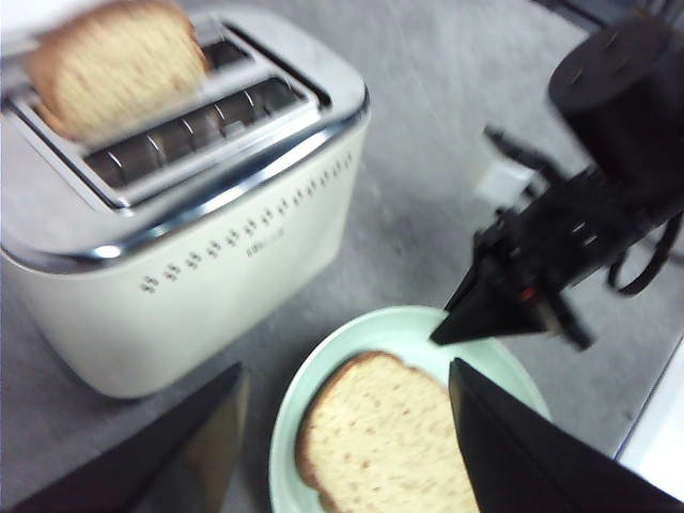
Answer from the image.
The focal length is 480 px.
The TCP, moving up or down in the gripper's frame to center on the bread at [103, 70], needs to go 7.4 cm up.
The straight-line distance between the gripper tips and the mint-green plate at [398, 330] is 24.5 cm.
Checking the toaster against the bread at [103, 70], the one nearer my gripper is the toaster.
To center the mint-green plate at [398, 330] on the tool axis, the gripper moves 3.5 cm right and 10.9 cm down.
